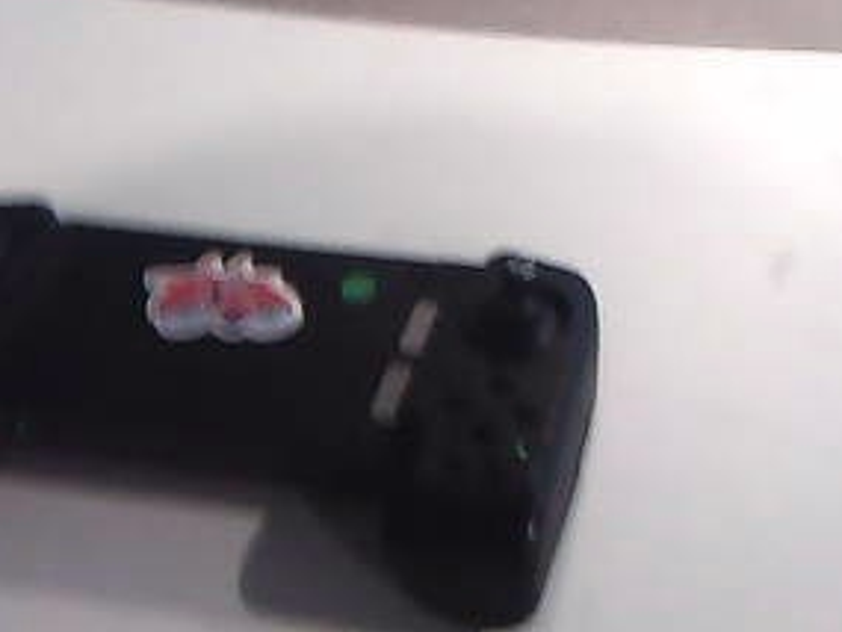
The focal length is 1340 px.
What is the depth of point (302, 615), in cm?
34.8
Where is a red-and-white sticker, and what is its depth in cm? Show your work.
Pixel: (220, 296)
Edge pixels: (149, 296), (299, 296)
Apparent size = 299 - 149 = 150 px
Physical size: about 4.3 cm
Depth = focal length * physical size / apparent size = 1340 * 4.3 / 150 = 38.4 cm
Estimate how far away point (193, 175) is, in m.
0.470
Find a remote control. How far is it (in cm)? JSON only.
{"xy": [429, 385], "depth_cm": 35.0}
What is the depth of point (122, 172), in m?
0.472
